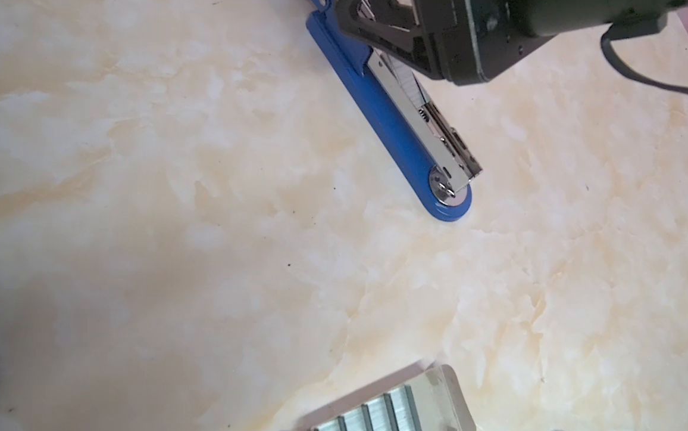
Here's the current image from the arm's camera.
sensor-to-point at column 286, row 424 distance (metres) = 0.194
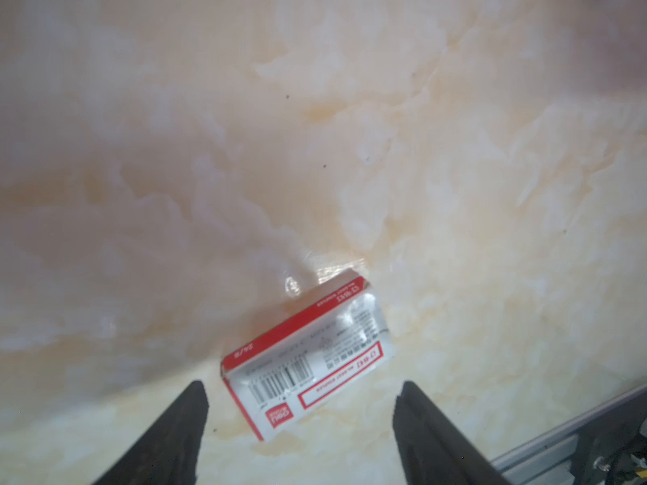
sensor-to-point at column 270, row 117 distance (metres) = 0.095
